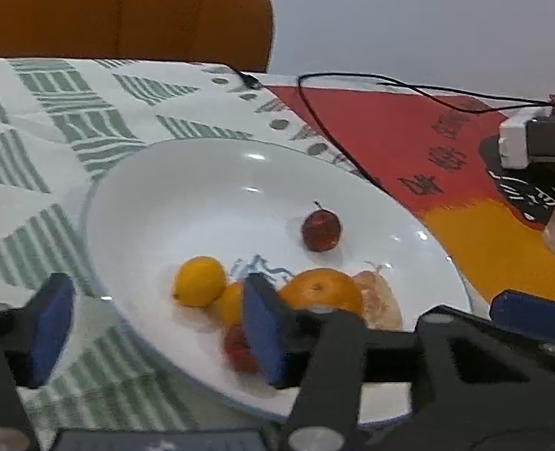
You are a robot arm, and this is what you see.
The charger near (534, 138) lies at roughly 57.6 centimetres from the camera.
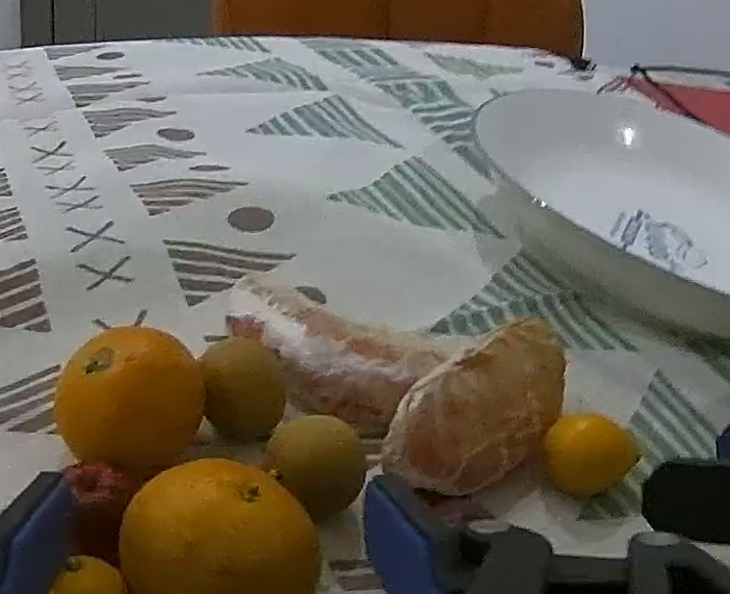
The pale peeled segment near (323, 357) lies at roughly 22.2 centimetres from the camera.
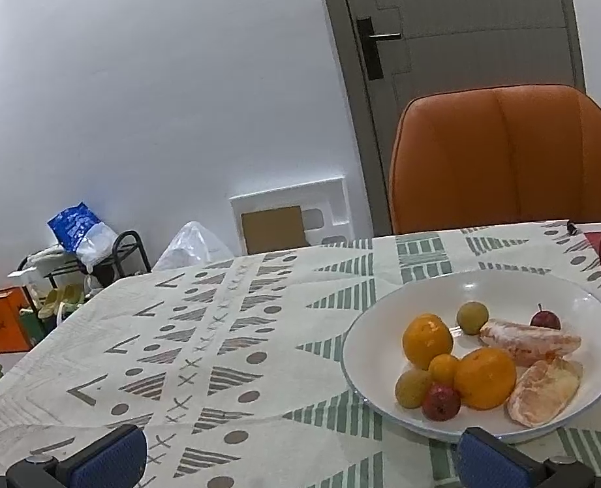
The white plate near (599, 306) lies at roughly 31.7 centimetres from the camera.
